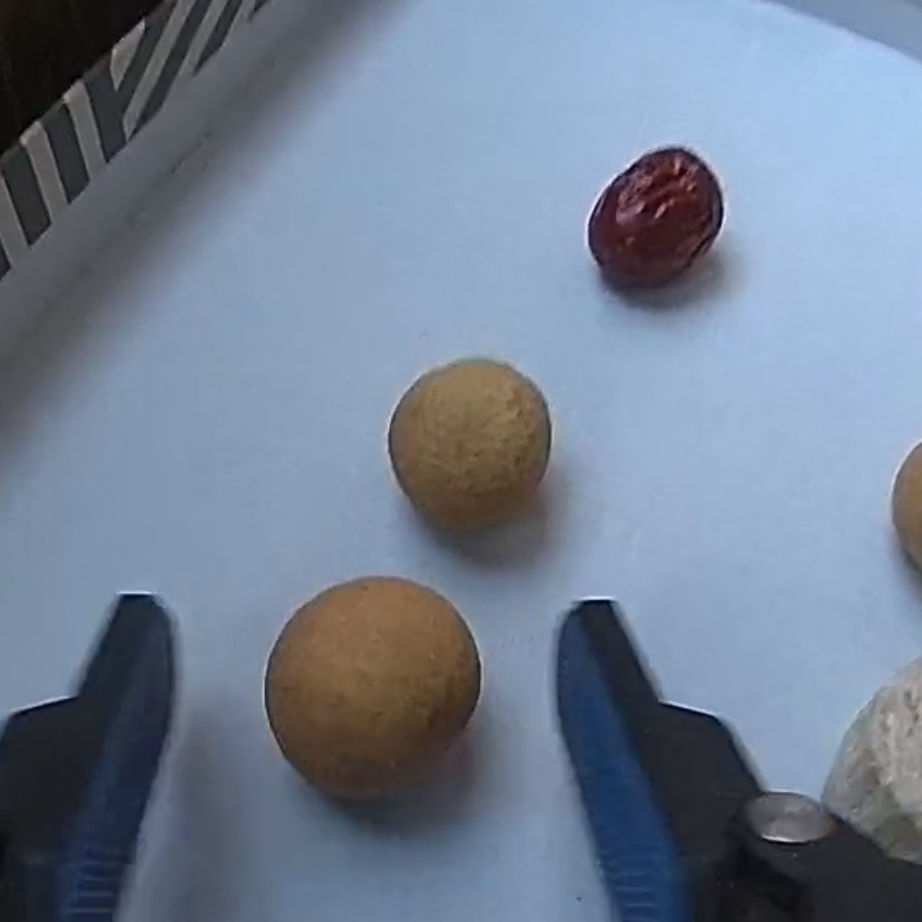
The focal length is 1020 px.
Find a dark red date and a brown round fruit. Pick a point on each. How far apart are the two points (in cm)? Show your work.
Dark red date: at (651, 229), depth ≈ 16.5 cm
Brown round fruit: at (377, 666), depth ≈ 11.3 cm
Offset in the image plane ≈ 7.5 cm
Depth offset = 16.5 - 11.3 = 5.2 cm
Straight-line distance = sqrt(offset in the image plane^2 + depth offset^2) = sqrt(7.5^2 + 5.2^2) = 9.1 cm
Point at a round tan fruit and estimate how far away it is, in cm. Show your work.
Location: (469, 429)
Edges: (445, 365), (498, 522)
Apparent size = sqrt((498 - 445)^2 + (522 - 365)^2) = 166 px
Real size ≈ 2.3 cm
Distance from the camera = focal length * real size / apparent size = 1020 * 2.3 / 166 = 14.1 cm
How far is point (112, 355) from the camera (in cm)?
16.6
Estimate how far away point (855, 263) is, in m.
0.18
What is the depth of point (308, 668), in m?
0.11
